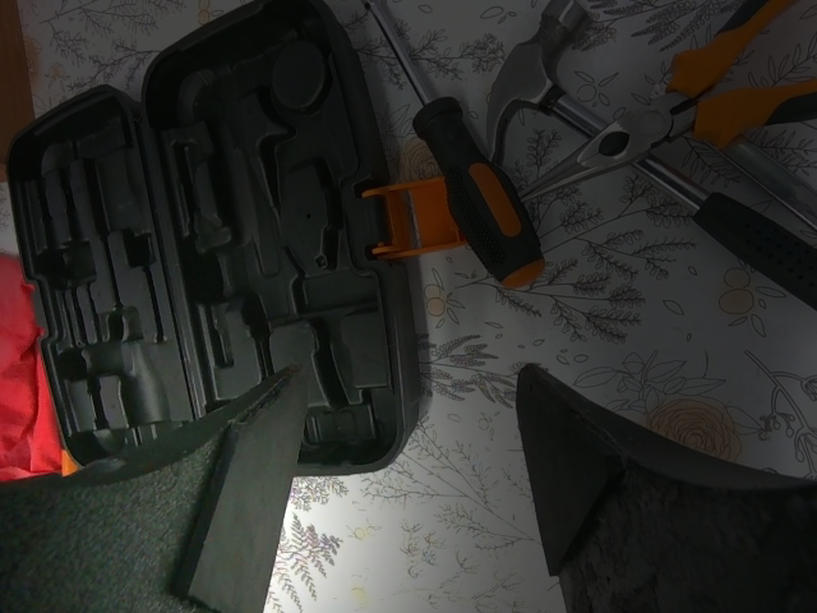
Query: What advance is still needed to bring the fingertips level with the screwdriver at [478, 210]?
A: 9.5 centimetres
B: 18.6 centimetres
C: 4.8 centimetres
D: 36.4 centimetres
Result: A
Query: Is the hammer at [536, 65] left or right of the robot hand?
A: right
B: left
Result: A
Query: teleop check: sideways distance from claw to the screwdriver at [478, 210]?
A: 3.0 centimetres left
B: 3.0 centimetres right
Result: B
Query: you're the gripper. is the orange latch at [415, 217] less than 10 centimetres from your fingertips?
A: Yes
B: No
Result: B
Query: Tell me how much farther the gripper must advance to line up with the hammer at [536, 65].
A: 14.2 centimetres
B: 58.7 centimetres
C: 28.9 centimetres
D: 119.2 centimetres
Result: A
